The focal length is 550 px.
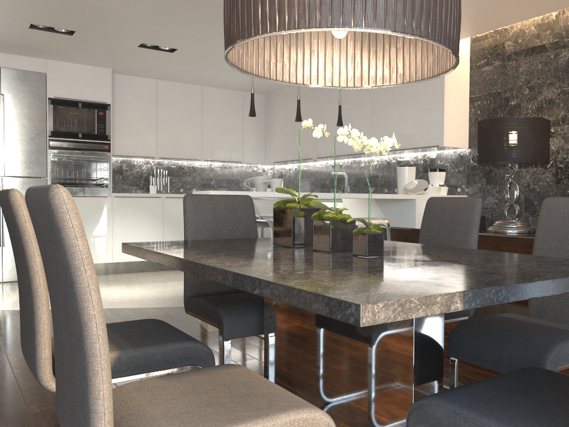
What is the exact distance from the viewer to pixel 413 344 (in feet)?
4.89

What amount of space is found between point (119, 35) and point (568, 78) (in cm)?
415

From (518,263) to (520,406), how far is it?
20.4 inches

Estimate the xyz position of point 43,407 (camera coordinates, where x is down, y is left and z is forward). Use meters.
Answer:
(0.87, 1.07, 2.62)

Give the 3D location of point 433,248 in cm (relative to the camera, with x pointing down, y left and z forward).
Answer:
(13, -57, 204)

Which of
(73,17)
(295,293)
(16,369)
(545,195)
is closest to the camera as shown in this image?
(295,293)

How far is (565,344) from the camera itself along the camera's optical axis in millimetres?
1676

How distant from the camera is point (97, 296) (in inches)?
39.4

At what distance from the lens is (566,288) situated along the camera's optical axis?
1260mm

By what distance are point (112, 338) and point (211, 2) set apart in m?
3.35

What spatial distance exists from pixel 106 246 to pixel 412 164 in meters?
3.82

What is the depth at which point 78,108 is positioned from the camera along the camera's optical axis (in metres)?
6.83

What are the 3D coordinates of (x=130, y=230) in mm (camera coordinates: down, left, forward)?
(214, 1893, 7133)

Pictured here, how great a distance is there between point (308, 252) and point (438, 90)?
12.4ft

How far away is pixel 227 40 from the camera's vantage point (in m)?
1.78

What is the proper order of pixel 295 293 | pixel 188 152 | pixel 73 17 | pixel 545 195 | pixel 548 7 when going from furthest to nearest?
pixel 188 152 > pixel 73 17 > pixel 545 195 > pixel 548 7 > pixel 295 293

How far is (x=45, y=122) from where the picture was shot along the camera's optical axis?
6.67m

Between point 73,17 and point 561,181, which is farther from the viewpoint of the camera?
point 73,17

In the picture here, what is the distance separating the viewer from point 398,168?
532 cm

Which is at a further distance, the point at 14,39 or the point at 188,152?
the point at 188,152

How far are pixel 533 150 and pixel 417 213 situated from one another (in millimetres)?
1210

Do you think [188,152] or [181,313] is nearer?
[181,313]

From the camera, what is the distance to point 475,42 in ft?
17.1
